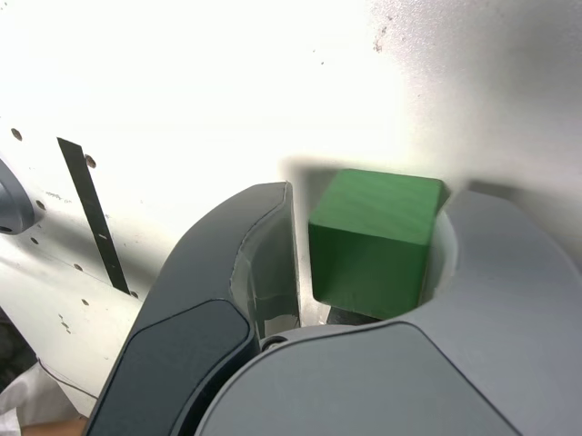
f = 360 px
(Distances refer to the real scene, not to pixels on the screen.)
A straight line from pixel column 88, row 271 to pixel column 188, row 32 would be 258 mm long.
A straight line from pixel column 408, row 37 to pixel column 545, row 38 would be 37 mm long.
A straight line from pixel column 407, row 126 to pixel column 410, row 69 would be 20 mm long.
In camera coordinates, pixel column 408, row 37 has a depth of 111 mm.
